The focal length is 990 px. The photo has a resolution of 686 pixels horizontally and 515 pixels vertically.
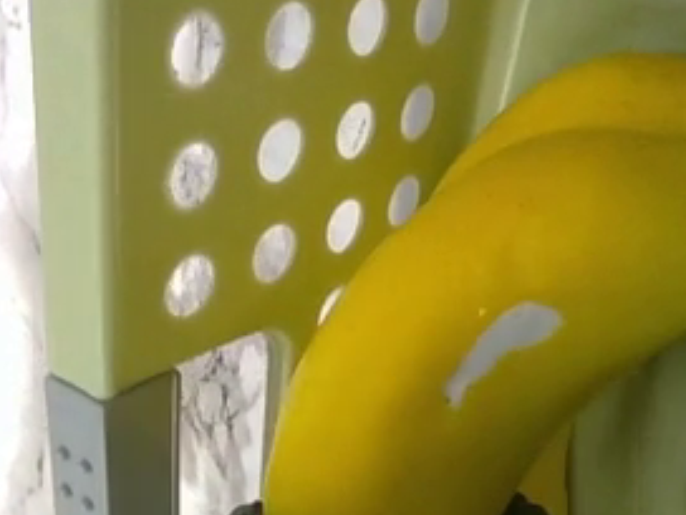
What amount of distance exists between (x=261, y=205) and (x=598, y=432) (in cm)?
7.7

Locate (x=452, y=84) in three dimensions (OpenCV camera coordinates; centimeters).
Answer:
(1.7, -2.7, 15.9)

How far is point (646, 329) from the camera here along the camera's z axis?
0.351 feet

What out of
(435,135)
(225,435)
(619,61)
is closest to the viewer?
(619,61)

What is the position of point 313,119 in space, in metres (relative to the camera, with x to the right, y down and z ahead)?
(-0.003, -0.017, 0.134)

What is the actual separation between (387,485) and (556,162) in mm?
41

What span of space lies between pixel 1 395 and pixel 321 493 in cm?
19.7

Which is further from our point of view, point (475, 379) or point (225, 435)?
point (225, 435)

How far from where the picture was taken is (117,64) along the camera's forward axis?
104 mm

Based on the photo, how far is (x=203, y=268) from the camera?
0.425 feet

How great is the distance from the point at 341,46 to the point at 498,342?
0.05m

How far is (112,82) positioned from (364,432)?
46 mm

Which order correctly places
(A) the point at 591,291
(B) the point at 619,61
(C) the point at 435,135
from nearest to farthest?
(A) the point at 591,291 → (B) the point at 619,61 → (C) the point at 435,135

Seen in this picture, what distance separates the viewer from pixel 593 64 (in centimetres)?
12.9

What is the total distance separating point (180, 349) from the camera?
5.03 inches

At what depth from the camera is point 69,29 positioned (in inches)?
4.09

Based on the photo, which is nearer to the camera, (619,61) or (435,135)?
(619,61)

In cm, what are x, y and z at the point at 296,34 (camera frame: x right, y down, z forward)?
(-0.5, -2.6, 12.5)

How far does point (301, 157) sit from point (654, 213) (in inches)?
1.97

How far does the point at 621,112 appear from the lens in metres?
0.12

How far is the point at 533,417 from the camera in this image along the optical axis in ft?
0.37

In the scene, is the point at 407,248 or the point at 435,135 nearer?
the point at 407,248

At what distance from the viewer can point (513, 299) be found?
4.16 inches
